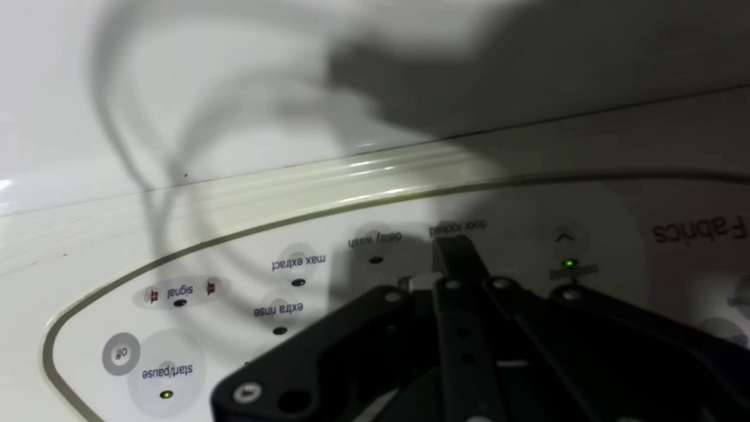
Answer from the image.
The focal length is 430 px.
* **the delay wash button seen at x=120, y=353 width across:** 1.9 centimetres
